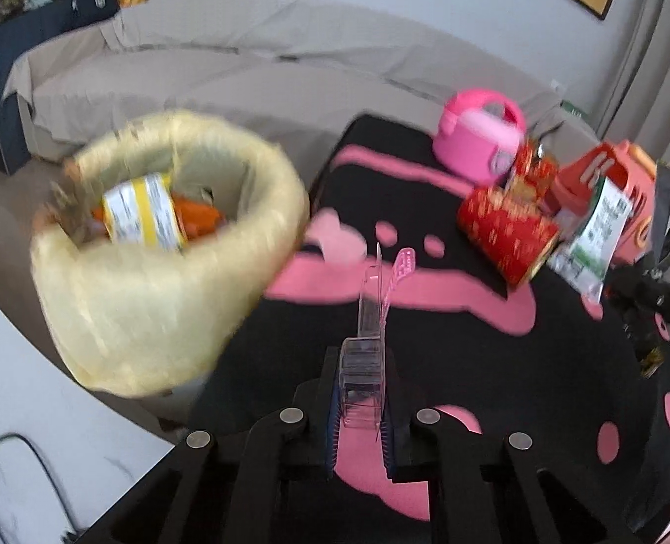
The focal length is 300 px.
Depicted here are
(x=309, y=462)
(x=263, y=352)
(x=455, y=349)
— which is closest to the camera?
(x=309, y=462)

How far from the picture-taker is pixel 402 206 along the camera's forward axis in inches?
10.67

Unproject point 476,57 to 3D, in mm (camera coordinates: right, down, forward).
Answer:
(491, -784, 800)

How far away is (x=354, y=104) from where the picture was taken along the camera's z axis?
2.252 feet

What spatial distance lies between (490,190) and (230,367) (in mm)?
242

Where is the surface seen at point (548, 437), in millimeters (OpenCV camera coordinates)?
(147, 116, 148)

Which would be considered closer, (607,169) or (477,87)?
(607,169)

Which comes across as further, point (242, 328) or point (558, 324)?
point (558, 324)

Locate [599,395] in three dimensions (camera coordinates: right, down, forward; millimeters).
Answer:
(235, 111, 176)

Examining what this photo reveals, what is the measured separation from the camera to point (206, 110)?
588 mm

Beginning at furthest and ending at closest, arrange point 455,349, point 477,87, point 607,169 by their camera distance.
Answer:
point 477,87, point 607,169, point 455,349

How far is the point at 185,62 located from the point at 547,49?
4.821 ft

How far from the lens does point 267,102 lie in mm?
612

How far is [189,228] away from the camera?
250mm

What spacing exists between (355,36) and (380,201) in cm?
100.4

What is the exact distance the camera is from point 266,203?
0.698 ft

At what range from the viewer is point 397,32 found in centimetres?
82.3

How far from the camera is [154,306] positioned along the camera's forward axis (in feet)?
0.475

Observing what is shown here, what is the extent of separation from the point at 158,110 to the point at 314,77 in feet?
1.575

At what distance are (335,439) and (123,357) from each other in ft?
0.478

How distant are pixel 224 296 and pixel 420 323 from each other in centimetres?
12.5

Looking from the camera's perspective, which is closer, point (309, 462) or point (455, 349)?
point (309, 462)

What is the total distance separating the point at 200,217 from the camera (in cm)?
25.9
